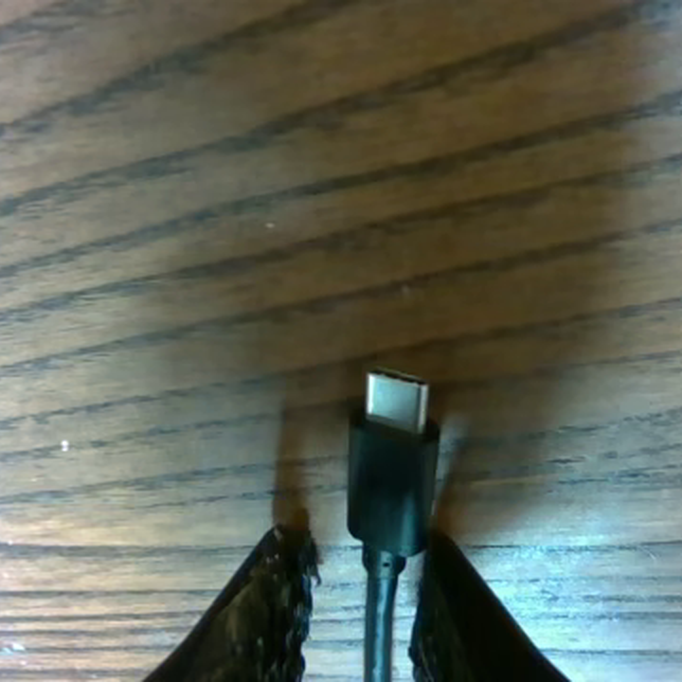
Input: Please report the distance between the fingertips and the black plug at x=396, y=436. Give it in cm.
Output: ~2.6 centimetres
